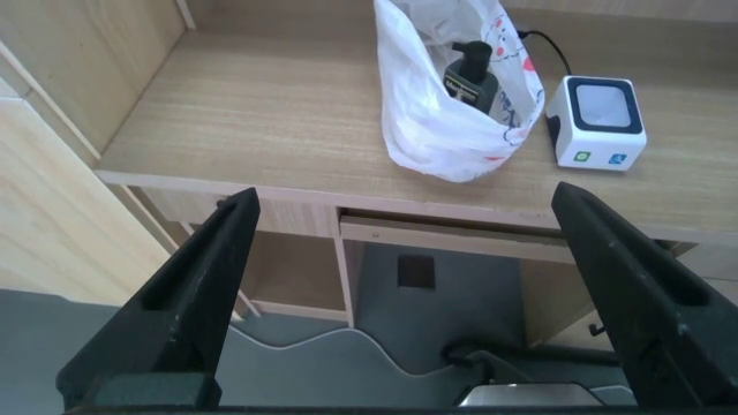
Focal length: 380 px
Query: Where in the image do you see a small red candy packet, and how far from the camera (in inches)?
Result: I can't see the small red candy packet here.
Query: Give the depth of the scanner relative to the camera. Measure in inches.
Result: 18.7 in
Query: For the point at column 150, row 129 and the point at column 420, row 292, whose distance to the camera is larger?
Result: The point at column 420, row 292
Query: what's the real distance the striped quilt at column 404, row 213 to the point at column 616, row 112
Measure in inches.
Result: No striped quilt in view, so I can't say.
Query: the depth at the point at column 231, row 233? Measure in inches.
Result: 4.3 in
